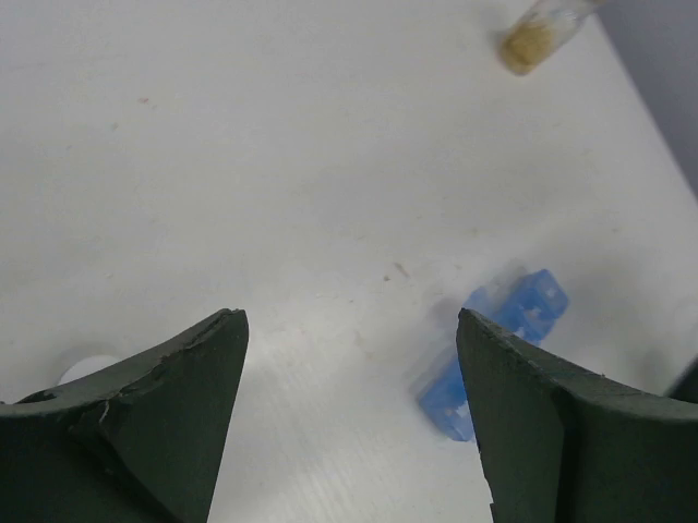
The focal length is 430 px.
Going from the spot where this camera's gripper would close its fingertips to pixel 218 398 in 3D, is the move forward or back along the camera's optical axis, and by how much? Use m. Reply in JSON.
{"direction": "back", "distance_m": 0.031}

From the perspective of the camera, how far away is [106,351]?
9.33 inches

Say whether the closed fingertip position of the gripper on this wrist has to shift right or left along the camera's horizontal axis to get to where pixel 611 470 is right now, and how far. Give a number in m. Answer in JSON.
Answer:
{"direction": "right", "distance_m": 0.037}

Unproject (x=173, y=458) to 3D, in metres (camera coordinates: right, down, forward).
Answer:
(-0.037, 0.041, 0.090)

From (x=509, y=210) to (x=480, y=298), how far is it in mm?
100

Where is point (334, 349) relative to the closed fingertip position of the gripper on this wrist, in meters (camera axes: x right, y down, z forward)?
(-0.010, 0.039, 0.145)

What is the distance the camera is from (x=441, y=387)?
1.002 ft

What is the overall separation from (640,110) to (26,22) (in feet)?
2.187

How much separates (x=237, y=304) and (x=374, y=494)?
0.504 feet

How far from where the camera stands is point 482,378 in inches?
4.61

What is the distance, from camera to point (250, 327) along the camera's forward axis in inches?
10.81

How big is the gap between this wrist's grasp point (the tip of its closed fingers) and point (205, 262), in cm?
15.6

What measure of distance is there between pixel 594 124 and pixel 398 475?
46.3cm

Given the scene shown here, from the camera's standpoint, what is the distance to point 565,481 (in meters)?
0.072

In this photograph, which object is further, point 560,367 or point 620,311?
point 620,311

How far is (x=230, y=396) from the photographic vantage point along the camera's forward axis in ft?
0.428

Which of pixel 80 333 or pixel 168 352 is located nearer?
pixel 168 352

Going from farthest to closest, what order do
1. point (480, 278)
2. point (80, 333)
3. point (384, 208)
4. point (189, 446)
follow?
point (480, 278)
point (384, 208)
point (80, 333)
point (189, 446)

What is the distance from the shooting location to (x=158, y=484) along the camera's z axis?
0.084 m

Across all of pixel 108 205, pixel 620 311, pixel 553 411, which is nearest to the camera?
pixel 553 411

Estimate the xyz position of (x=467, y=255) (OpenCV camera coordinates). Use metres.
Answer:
(0.102, -0.009, 0.368)

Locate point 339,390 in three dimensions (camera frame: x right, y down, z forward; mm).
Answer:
(-7, 84, 288)

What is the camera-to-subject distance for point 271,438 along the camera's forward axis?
26.2 cm

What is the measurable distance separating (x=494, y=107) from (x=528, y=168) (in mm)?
72

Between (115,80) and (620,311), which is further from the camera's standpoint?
(620,311)

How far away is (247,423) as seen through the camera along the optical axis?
258mm

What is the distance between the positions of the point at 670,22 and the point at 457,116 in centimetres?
39.2
